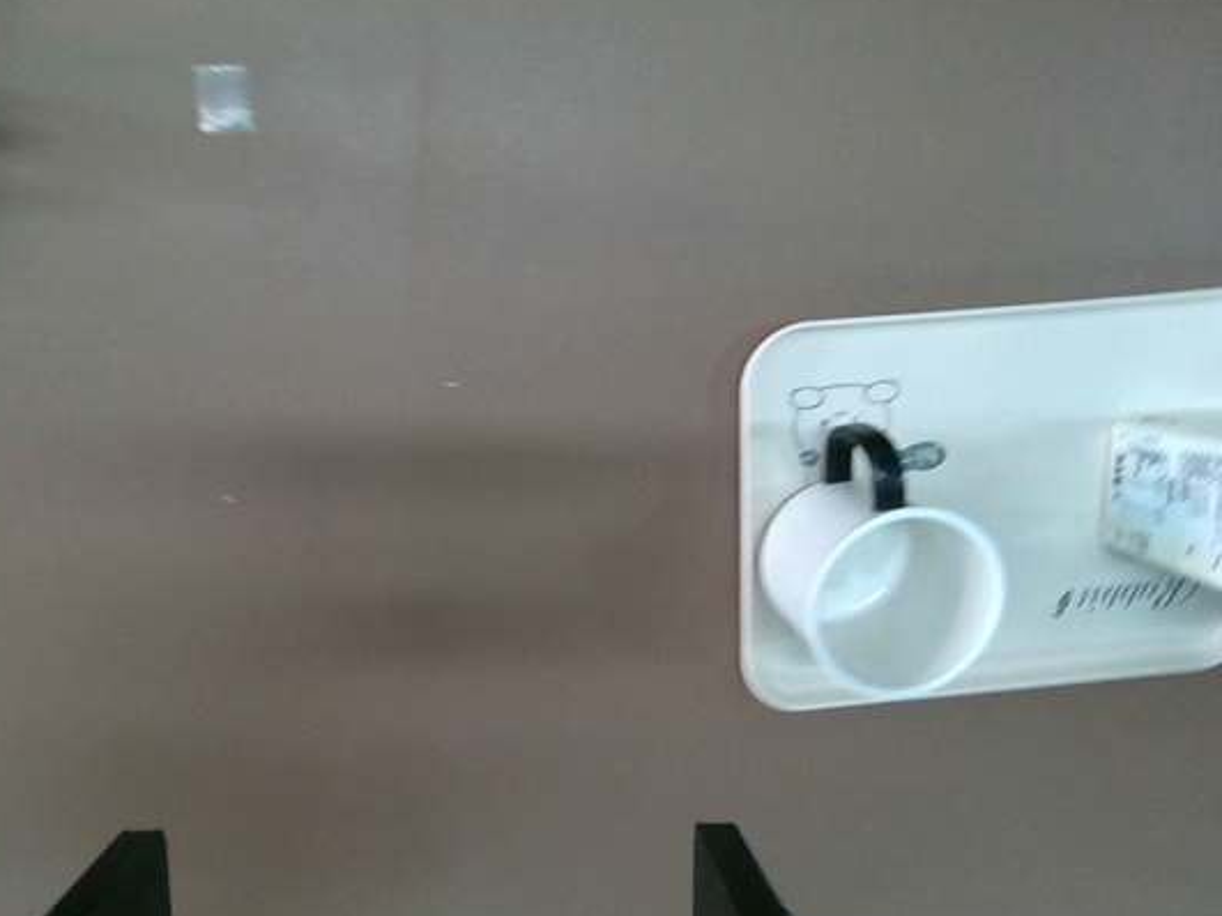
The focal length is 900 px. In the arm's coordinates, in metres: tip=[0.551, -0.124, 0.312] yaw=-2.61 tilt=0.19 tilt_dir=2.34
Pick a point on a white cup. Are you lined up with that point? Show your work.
White cup: at (891, 590)
Where the gripper would land: (444, 464)
Gap right in the picture ~ 0.251 m
Gap up in the picture ~ -0.083 m
Picture right, in the arm's axes = (cos(yaw), sin(yaw)) = (cos(-2.61), sin(-2.61)) = (-0.862, -0.507)
Picture up, in the arm's axes = (-sin(yaw), cos(yaw)) = (0.507, -0.862)
Move = gap right * picture right + gap up * picture up = 0.251 * (-0.862, -0.507) + (-0.083) * (0.507, -0.862) = (-0.258, -0.056) m
Goal = tip + move = (0.551, -0.124) + (-0.258, -0.056) = (0.293, -0.180) m
Length of the move = sqrt((-0.258)**2 + (-0.056)**2) = 0.264 m
Lined up (within 0.02 m)? 0.264 >= 0.02, so no
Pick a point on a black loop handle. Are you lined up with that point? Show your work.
Black loop handle: at (845, 436)
Where the gripper would land: (444, 464)
Gap right in the picture ~ 0.206 m
Gap up in the picture ~ 0.012 m
Picture right, in the arm's axes = (cos(yaw), sin(yaw)) = (cos(-2.61), sin(-2.61)) = (-0.862, -0.507)
Picture up, in the arm's axes = (-sin(yaw), cos(yaw)) = (0.507, -0.862)
Move = gap right * picture right + gap up * picture up = 0.206 * (-0.862, -0.507) + 0.012 * (0.507, -0.862) = (-0.171, -0.115) m
Goal = tip + move = (0.551, -0.124) + (-0.171, -0.115) = (0.380, -0.239) m
Length of the move = sqrt((-0.171)**2 + (-0.115)**2) = 0.206 m
Lined up (within 0.02 m)? 0.206 >= 0.02, so no
